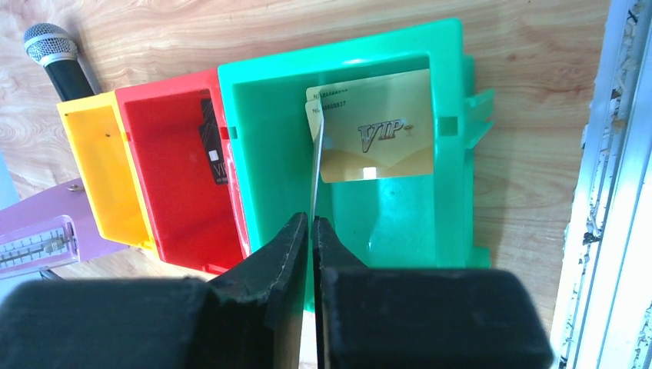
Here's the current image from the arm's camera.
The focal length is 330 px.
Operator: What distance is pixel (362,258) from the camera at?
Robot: 253 millimetres.
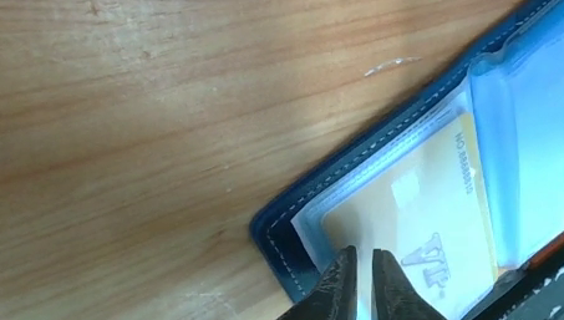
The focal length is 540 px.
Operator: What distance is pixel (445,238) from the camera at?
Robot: 166 millimetres.
